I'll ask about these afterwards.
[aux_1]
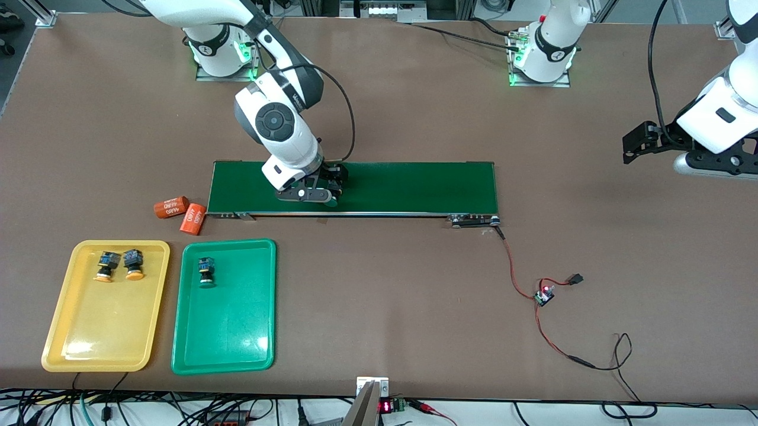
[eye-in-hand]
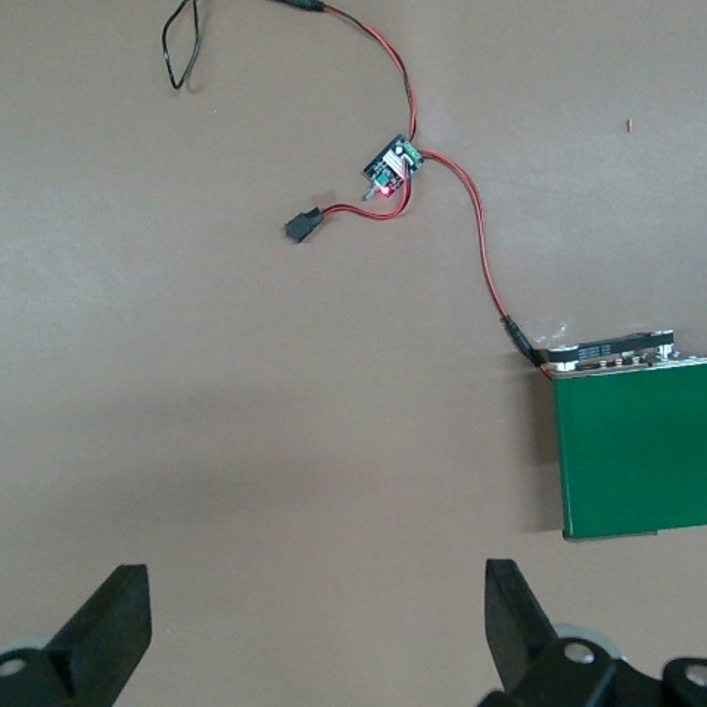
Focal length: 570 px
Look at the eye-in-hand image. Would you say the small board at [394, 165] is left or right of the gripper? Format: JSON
{"value": "right"}
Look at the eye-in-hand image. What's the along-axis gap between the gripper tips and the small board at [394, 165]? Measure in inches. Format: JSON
{"value_in": 15.4}
